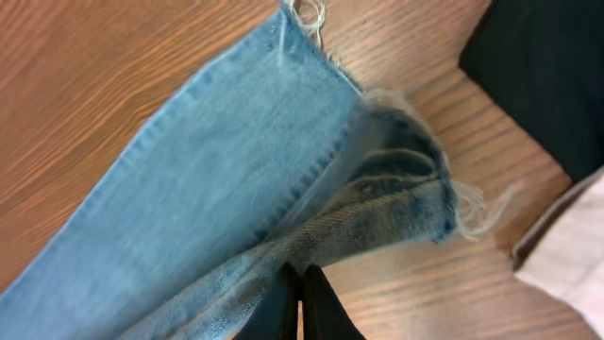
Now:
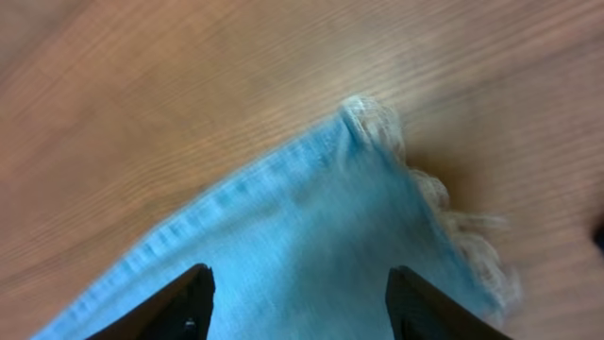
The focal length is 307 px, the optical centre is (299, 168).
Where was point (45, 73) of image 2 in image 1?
out of view
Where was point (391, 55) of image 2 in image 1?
out of view
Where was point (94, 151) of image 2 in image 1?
[74, 67]
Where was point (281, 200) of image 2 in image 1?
[238, 80]
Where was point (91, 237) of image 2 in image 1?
[85, 144]
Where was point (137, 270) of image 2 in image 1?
[130, 163]
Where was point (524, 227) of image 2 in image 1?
[417, 68]
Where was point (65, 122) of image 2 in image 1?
[41, 44]
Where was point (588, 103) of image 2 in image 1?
out of view
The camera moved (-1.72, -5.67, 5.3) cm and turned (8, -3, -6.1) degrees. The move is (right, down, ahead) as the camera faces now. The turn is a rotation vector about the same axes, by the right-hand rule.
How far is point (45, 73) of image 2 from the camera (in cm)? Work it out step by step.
Match in image 1: out of view, so can't triangulate
Depth ≈ 24.4 cm
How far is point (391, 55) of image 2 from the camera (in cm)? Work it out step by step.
Match in image 1: out of view, so can't triangulate
Depth ≈ 16.2 cm
